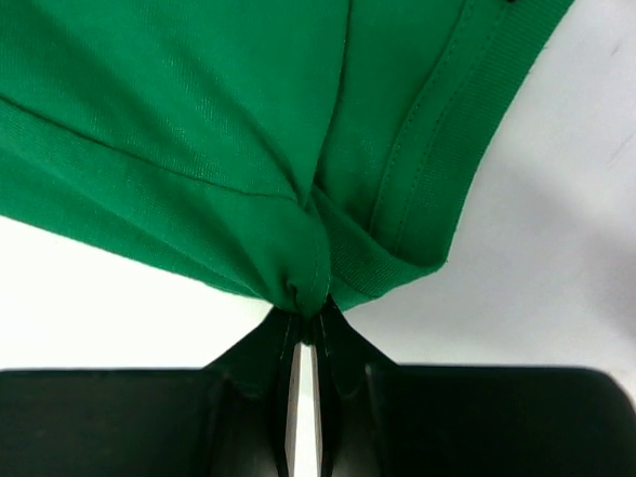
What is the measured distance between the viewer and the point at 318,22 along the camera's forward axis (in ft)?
0.347

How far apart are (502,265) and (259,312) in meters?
0.086

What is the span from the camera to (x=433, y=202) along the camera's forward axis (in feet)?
0.426

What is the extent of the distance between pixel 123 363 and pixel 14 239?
63mm

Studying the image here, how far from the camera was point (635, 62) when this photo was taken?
10.9 centimetres

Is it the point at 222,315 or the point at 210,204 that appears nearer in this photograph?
the point at 210,204

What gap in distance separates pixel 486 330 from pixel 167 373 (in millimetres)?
152

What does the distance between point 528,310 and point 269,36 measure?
0.129 m

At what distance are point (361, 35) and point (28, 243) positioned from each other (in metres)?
0.124

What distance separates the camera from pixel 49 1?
4.21 inches

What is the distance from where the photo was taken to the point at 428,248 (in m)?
0.137

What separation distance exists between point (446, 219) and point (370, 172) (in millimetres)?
28

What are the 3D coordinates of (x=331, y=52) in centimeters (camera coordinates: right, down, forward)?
(0.3, -4.8, 10.9)

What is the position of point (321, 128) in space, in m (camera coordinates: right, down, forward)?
(0.001, -0.030, 0.117)

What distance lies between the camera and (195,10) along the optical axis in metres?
0.105

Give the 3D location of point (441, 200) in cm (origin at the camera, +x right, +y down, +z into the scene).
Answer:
(3.7, -1.1, 13.0)

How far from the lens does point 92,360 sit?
6.56 inches

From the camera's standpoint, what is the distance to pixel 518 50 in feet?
0.359

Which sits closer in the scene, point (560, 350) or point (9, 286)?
point (9, 286)

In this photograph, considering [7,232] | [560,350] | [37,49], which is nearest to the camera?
[37,49]

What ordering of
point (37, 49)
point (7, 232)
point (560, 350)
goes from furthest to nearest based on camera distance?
point (560, 350), point (7, 232), point (37, 49)

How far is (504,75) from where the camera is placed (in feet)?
0.369

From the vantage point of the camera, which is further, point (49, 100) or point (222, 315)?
point (222, 315)
